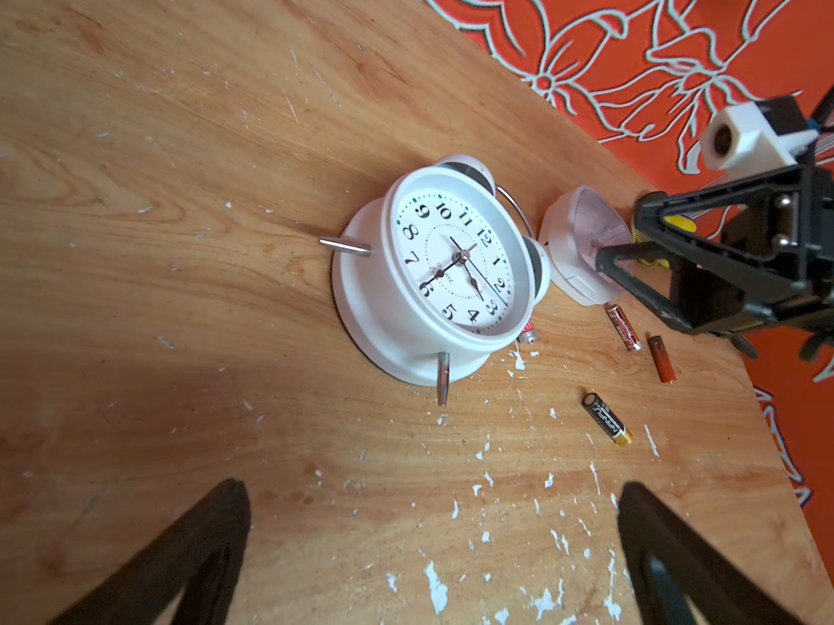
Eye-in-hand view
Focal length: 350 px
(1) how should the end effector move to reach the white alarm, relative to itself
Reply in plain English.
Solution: I'd say 0.2 centimetres to the left, 1.1 centimetres up and 10.3 centimetres forward.
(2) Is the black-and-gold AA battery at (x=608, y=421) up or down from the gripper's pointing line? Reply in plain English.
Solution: In the end effector's frame, the vertical direction toward the black-and-gold AA battery at (x=608, y=421) is down.
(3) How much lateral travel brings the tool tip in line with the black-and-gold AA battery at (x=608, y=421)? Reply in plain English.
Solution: Best guess: 13.4 centimetres to the right.
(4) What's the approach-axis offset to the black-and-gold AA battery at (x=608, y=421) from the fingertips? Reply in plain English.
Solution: It's 14.9 centimetres.
